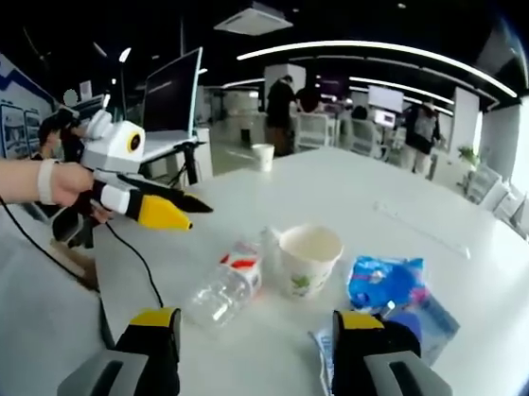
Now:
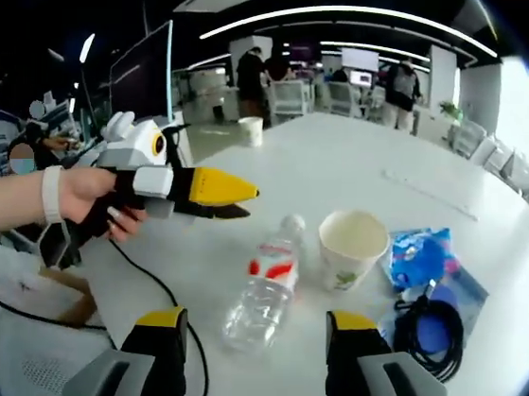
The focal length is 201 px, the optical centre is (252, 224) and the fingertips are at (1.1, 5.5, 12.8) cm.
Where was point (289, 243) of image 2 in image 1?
[257, 245]
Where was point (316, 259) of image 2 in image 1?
[280, 265]
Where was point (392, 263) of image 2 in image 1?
[351, 280]
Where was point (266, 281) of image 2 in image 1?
[229, 269]
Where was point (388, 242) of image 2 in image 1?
[341, 253]
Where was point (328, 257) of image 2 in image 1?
[283, 258]
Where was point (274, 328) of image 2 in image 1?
[229, 309]
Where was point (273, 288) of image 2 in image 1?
[234, 275]
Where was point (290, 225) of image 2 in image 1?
[268, 235]
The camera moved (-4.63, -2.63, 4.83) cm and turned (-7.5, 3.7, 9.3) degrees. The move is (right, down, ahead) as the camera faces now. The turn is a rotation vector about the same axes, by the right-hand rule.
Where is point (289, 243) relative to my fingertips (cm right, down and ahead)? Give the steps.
Match in image 1: (257, 245)
Lens distortion: small
With the camera's turn undone = (257, 245) rotated by (7.5, -3.7, -9.3) degrees = (245, 219)
Disparity in x = 245 - 289 = -44 px
Pixels from centre = 245 - 252 = -7 px
Depth = (focal length * move right - pixels from centre * move ahead) / disparity = (201 * (-4.63) - (-7) * 4.83) / (-44) = (-930.63 - (-33.81)) / (-44) = -896.82 / (-44) = 20.4 cm
Right of the camera = (x - centre x) * depth / focal length = (289 - 252) * 20.4 / 201 = 3.8 cm
Down from the camera = (y - centre y) * depth / focal length = (243 - 224) * 20.4 / 201 = 1.9 cm
Offset = (right, down, depth) - fingertips = (3.8, 1.9, 20.4) - (1.1, 5.5, 12.8) = (2.7, -3.6, 7.6) cm
Between the fingers? no
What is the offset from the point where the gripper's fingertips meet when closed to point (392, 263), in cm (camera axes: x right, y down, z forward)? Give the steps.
Match in image 1: (351, 280)
Lens distortion: too large to triangulate
Depth ~ 19.9 cm
Right of the camera ~ 17.0 cm
Down from the camera ~ 4.8 cm
Offset = (right, down, depth) - fingertips = (17.0, 4.8, 19.9) - (1.1, 5.5, 12.8) = (15.9, -0.7, 7.1) cm
Between the fingers? no
